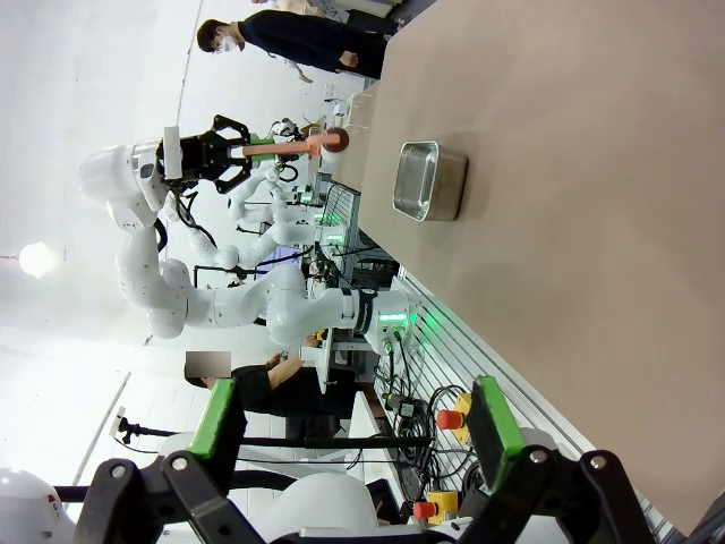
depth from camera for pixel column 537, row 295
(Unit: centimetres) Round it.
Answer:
The camera is 43 cm from pixel column 537, row 295.
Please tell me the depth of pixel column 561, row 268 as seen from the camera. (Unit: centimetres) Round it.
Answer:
Roughly 39 cm from the viewpoint.
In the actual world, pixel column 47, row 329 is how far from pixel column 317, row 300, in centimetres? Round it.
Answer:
Around 485 cm.
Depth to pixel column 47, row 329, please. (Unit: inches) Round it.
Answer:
I'd say 158 in.
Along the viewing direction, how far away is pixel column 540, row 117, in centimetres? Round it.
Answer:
Close to 43 cm.
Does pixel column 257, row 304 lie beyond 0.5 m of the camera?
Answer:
yes
